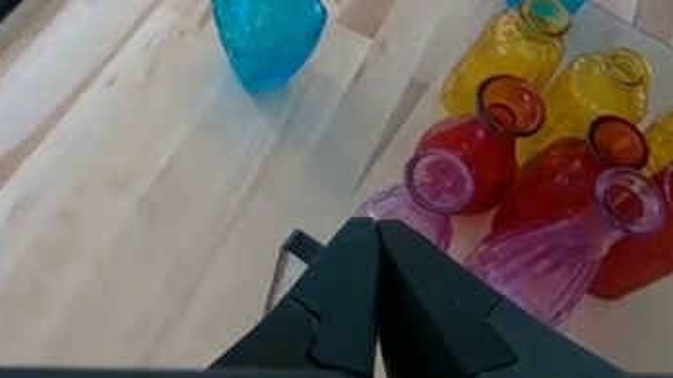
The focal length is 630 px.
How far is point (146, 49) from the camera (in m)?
0.524
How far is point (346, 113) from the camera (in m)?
0.524
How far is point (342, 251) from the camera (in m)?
0.090
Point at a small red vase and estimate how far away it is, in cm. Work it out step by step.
Pixel: (545, 198)
Endpoints: (491, 231), (635, 126)
Size in the image = √((635 − 491)² + (231 − 126)²) = 178 px
Physical size ≈ 11.8 cm
Depth = focal length × physical size ÷ size in the image = 630 × 11.8 ÷ 178 = 41.8 cm
